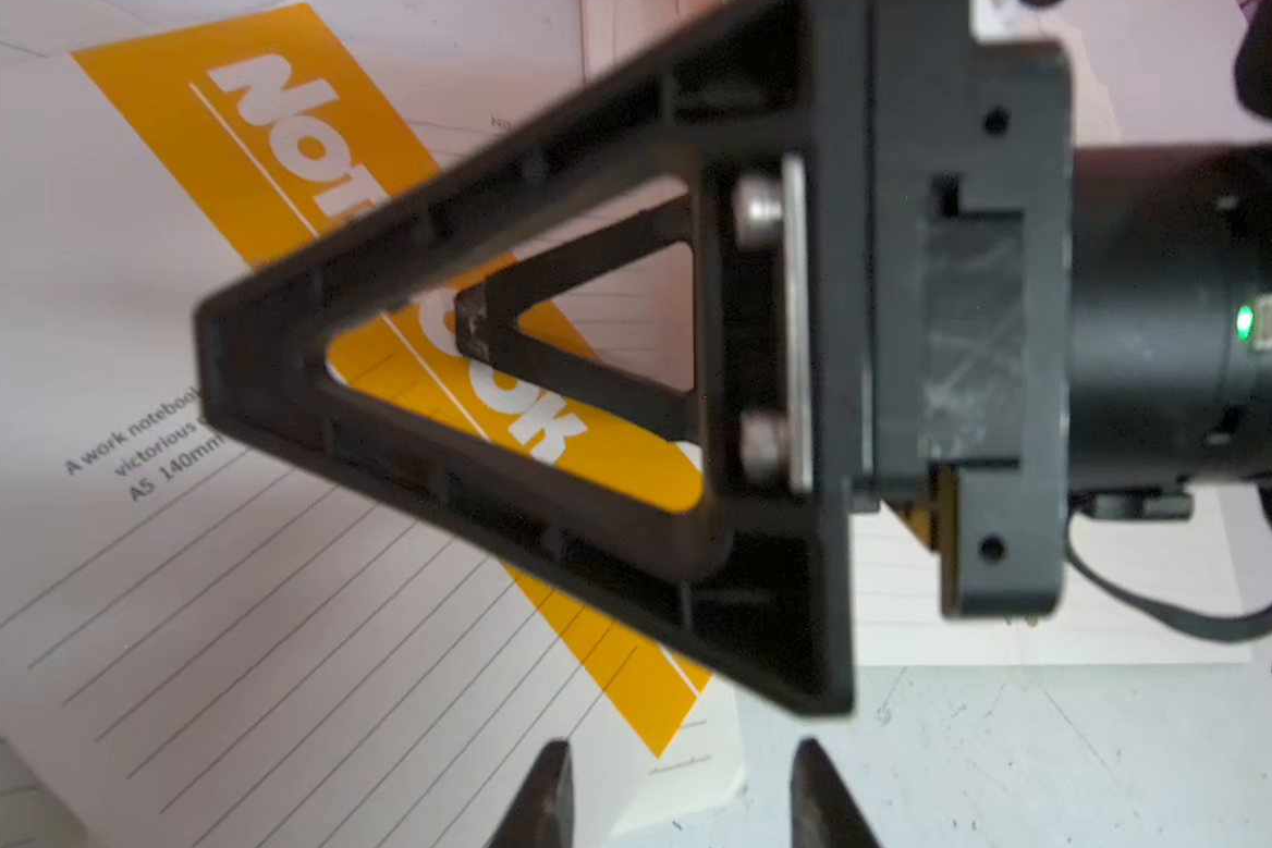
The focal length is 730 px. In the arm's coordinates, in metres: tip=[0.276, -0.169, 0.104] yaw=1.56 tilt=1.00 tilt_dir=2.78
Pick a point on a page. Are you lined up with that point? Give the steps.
Page: at (283, 685)
Going straight down, the gripper lands at: (488, 764)
Offset right in the image ≈ -0.045 m
Offset up in the image ≈ 0.015 m
Image right, in the arm's axes = (cos(yaw), sin(yaw)) = (cos(1.56), sin(1.56)) = (0.011, 1.000)
Image up, in the arm's axes = (-sin(yaw), cos(yaw)) = (-1.000, 0.011)
Move = offset right · image right + offset up · image up = -0.045 · (0.011, 1.000) + 0.015 · (-1.000, 0.011) = (-0.015, -0.045) m
Goal = tip + move = (0.276, -0.169) + (-0.015, -0.045) = (0.261, -0.214) m
Distance to move = √((-0.015)² + (-0.045)²) = 0.047 m
Lined up (within 0.02 m)? 0.047 ≥ 0.02, so no
